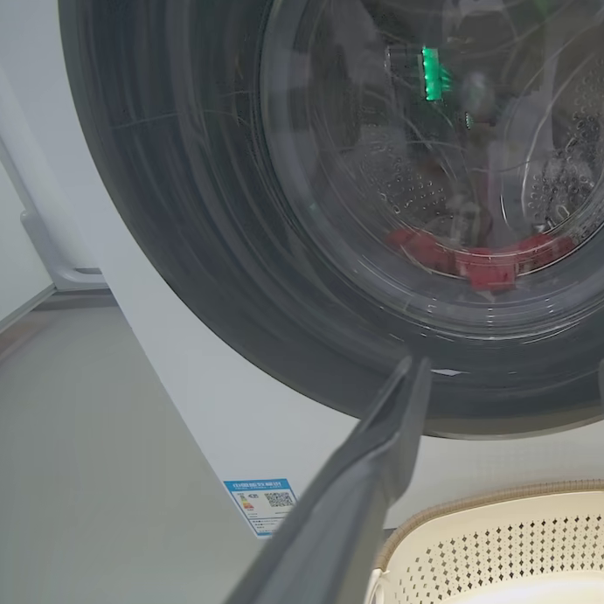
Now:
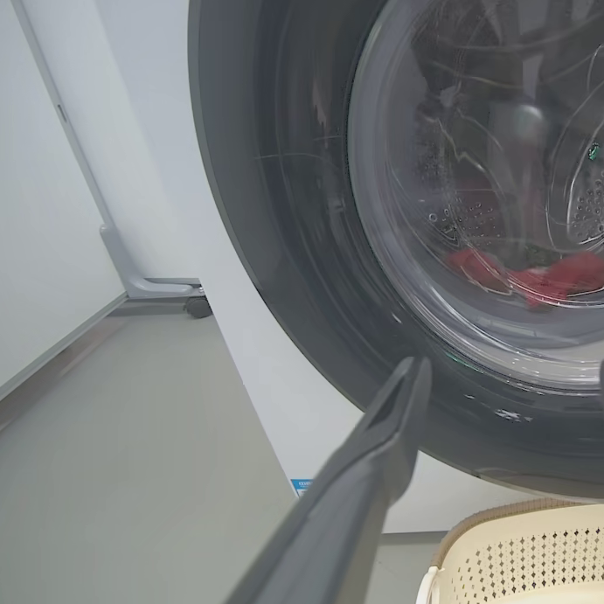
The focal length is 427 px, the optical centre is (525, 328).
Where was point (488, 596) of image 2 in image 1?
[442, 594]
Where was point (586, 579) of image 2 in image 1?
[544, 570]
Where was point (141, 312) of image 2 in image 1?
[70, 306]
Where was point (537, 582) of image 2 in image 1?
[494, 577]
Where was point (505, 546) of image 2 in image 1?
[458, 542]
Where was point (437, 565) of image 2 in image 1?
[381, 567]
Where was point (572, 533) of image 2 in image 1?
[528, 525]
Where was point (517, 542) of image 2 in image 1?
[471, 537]
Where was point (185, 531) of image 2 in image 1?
[116, 540]
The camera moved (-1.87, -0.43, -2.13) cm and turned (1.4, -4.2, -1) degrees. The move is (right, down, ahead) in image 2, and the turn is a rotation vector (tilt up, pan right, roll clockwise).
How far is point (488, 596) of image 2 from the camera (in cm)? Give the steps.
Same point in image 1: (442, 594)
Lens distortion: small
With the camera's turn undone = (442, 594) rotated by (-1.4, 4.2, 1) degrees = (468, 604)
Shift in x = 468 - 488 = -20 px
Pixels from centre = 468 - 525 = -57 px
Depth = (focal length * move right - pixels from centre * move ahead) / shift = (427 * (-1.87) - (-57) * (-2.13)) / (-20) = (-798.49 - 121.41) / (-20) = -919.9 / (-20) = 46.0 cm
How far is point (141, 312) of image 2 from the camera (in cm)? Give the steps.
Same point in image 1: (70, 306)
Lens distortion: too large to triangulate
Depth ≈ 100.2 cm
